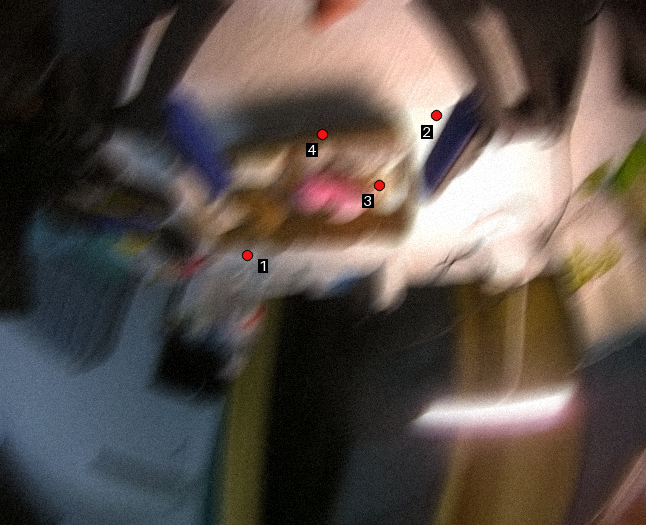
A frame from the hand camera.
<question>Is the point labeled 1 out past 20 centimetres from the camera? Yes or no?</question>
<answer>Yes</answer>
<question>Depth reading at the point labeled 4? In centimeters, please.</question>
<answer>Roughly 21.2 centimetres</answer>
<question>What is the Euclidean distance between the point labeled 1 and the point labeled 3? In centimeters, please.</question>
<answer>Roughly 33.4 centimetres</answer>
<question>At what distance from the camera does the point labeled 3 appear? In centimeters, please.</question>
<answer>Roughly 22.8 centimetres</answer>
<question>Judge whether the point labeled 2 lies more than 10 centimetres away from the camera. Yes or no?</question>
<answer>Yes</answer>
